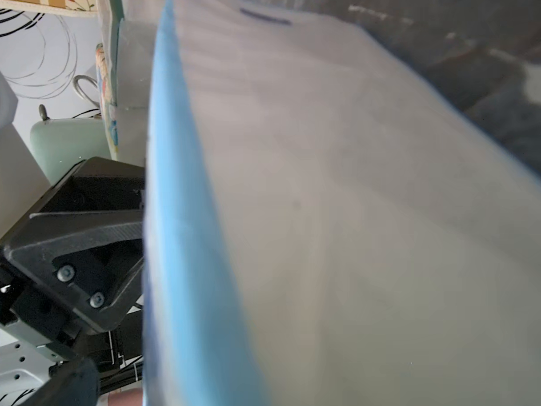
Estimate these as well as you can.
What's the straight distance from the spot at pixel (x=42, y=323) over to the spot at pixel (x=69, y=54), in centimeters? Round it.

69 cm

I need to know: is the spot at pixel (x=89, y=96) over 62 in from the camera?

no

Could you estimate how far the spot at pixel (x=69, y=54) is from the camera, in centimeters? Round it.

62 cm

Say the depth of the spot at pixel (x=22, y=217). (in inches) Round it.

5 in

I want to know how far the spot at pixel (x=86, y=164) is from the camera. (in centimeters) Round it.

16 cm

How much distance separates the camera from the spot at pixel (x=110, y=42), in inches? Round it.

6 in

